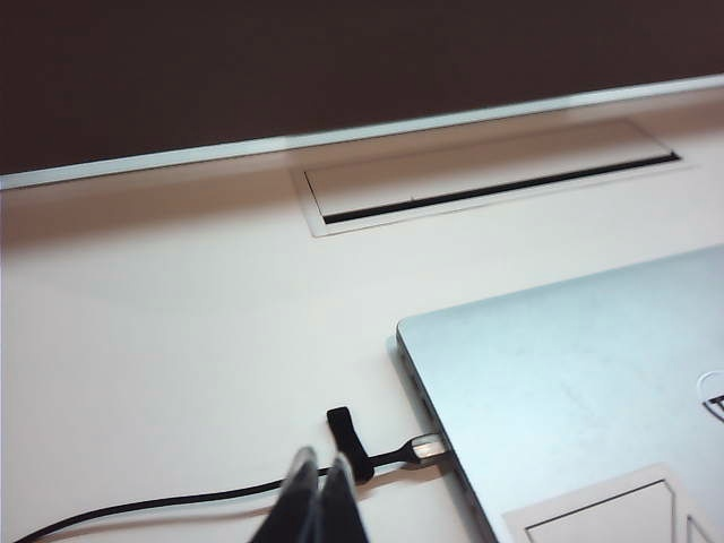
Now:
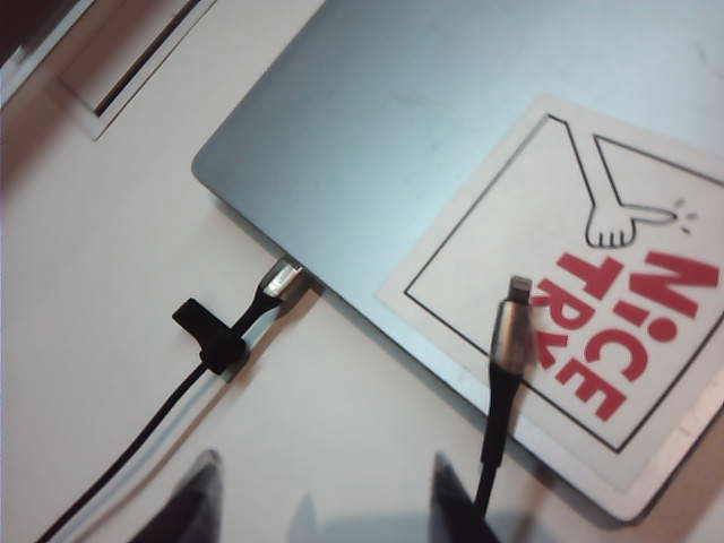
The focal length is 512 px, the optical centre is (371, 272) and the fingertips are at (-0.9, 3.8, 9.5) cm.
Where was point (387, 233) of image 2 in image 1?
[527, 478]
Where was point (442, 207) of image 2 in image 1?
[572, 490]
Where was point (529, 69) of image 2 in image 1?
[662, 440]
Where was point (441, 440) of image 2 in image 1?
out of view
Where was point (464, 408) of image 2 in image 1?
out of view
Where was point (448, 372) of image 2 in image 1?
out of view
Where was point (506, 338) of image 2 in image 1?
out of view
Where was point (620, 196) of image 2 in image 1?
out of view
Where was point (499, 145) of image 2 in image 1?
[625, 476]
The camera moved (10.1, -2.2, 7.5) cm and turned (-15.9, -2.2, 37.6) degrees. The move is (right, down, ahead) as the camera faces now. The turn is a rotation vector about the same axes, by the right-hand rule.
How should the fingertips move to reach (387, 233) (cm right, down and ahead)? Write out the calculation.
Same point in image 1: (527, 478)
Lens distortion: small
Corrected for the turn = (527, 478) rotated by (15.9, 2.2, -37.6) degrees = (588, 200)
Shift in x = 588 - 387 = 201 px
Pixels from centre = 588 - 371 = 217 px
Depth = (focal length × move right - pixels from centre × move ahead) / shift = (512 × 10.1 - 217 × 7.5) / 201 = (5171.2 - 1627.5) / 201 = 3543.7 / 201 = 17.6 cm
Right of the camera = (x - centre x) × depth / focal length = (387 - 371) × 17.6 / 512 = 0.6 cm
Down from the camera = (y - centre y) × depth / focal length = (233 - 272) × 17.6 / 512 = -1.3 cm
From the fingertips = (right, down, depth) - fingertips = (0.6, -1.3, 17.6) - (-0.9, 3.8, 9.5) = (1.5, -5.1, 8.1) cm
Between the fingers? no
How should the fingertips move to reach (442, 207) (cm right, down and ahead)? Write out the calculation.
Same point in image 1: (572, 490)
Lens distortion: small
Corrected for the turn = (572, 490) rotated by (15.9, 2.2, -37.6) degrees = (632, 182)
Shift in x = 632 - 442 = 190 px
Pixels from centre = 632 - 371 = 261 px
Depth = (focal length × move right - pixels from centre × move ahead) / shift = (512 × 10.1 - 261 × 7.5) / 190 = (5171.2 - 1957.5) / 190 = 3213.7 / 190 = 16.9 cm
Right of the camera = (x - centre x) × depth / focal length = (442 - 371) × 16.9 / 512 = 2.3 cm
Down from the camera = (y - centre y) × depth / focal length = (207 - 272) × 16.9 / 512 = -2.1 cm
From the fingertips = (right, down, depth) - fingertips = (2.3, -2.1, 16.9) - (-0.9, 3.8, 9.5) = (3.2, -5.9, 7.4) cm
Between the fingers? no
